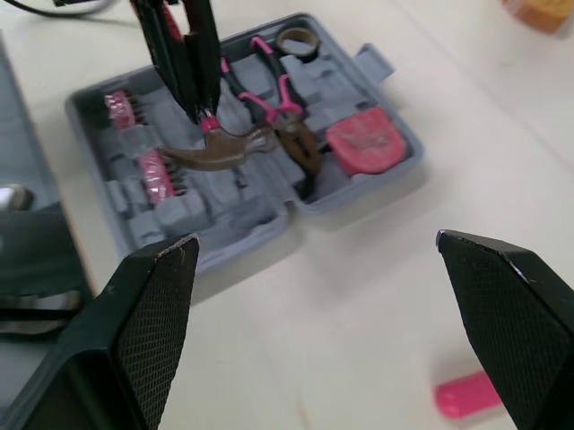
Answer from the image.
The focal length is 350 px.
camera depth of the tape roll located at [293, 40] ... 35 centimetres
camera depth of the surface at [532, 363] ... 6 centimetres
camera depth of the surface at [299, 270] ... 26 centimetres
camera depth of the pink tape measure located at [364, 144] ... 29 centimetres
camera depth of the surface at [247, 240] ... 25 centimetres
